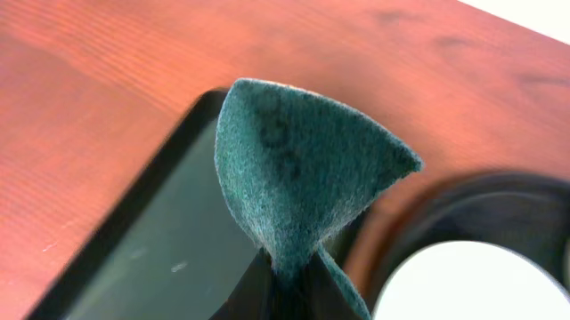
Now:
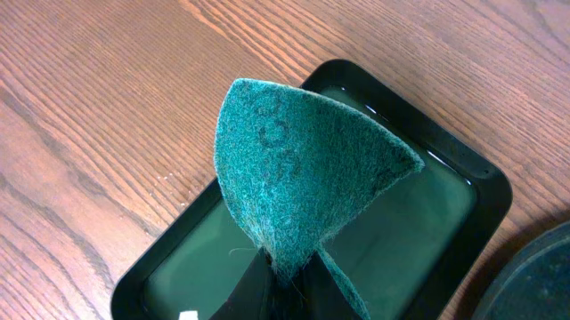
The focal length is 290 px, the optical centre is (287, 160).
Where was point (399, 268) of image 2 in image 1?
hidden
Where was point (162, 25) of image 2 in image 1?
[50, 83]
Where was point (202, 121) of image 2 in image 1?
[98, 166]
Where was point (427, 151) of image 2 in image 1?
hidden
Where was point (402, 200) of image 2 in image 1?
hidden
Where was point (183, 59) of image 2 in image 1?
[74, 111]
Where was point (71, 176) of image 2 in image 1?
out of view
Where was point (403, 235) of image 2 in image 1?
hidden
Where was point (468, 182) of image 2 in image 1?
hidden
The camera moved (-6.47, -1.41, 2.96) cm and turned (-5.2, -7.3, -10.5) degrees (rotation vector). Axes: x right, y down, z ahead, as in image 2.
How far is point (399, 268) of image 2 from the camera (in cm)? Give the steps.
Match in image 1: hidden, so can't triangulate
Estimated depth ~ 24.2 cm
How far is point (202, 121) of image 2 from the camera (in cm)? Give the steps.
Match in image 1: (98, 166)
Lens distortion: small
With the camera's turn undone = (98, 166) rotated by (5.2, 7.3, 10.5) degrees = (150, 111)
Shift in x = 150 - 202 = -52 px
Pixels from centre = 150 - 287 = -137 px
Depth = (focal length * move right - pixels from centre * move ahead) / shift = (290 * (-6.47) - (-137) * 2.96) / (-52) = (-1876.3 - (-405.52)) / (-52) = -1470.78 / (-52) = 28.3 cm
